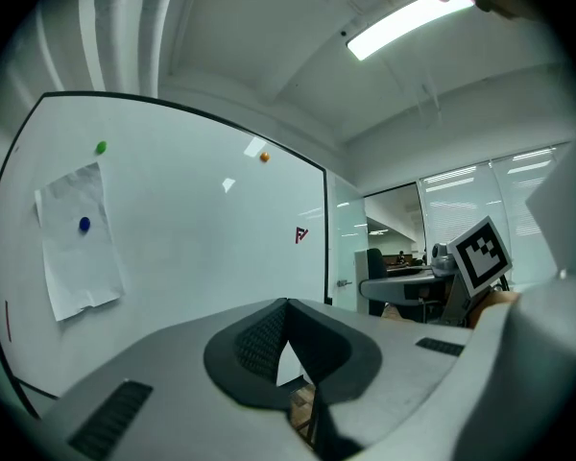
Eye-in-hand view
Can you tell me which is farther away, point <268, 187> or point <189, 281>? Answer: Point <268, 187>.
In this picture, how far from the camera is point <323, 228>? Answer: 23.2 inches.
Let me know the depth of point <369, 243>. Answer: 98.7 inches.
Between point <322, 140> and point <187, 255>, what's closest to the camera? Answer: Point <187, 255>.
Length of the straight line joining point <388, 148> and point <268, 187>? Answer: 106.2 inches.
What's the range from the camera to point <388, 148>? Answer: 79.0 inches.
